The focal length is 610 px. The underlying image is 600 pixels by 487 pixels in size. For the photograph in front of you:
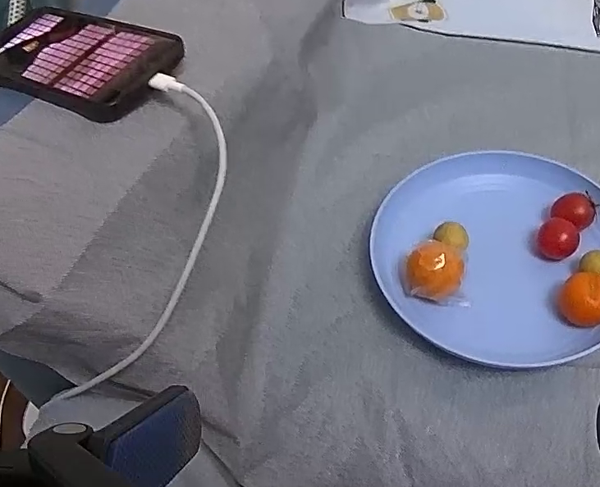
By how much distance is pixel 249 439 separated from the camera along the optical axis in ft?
1.189

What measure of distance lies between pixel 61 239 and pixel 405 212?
0.253 meters

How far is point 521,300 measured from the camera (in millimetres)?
393

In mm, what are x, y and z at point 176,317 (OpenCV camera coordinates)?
(-68, 40, 327)

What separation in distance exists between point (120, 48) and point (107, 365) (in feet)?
0.633

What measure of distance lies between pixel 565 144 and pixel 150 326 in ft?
1.254

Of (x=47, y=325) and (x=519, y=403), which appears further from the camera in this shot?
(x=519, y=403)

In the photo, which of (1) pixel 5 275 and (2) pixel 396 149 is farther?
(2) pixel 396 149

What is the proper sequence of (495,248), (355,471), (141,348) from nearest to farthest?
(141,348), (355,471), (495,248)

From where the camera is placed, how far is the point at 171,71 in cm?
36.0

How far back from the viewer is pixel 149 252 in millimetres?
321

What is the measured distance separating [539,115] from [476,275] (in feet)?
0.676

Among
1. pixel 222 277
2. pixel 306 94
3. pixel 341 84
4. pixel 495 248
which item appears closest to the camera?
pixel 222 277

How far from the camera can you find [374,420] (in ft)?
1.175

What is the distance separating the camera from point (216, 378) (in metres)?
0.345

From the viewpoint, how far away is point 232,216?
0.406 metres

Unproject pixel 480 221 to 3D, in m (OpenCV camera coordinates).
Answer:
(0.133, -0.016, 0.439)

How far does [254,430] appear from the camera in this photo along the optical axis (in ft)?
1.201

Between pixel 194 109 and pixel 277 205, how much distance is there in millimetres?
129

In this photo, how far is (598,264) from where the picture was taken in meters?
0.379

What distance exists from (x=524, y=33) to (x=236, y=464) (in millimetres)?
535

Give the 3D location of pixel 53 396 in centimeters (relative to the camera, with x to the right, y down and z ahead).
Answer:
(-15.0, 9.0, 33.8)

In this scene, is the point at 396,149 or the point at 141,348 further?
the point at 396,149
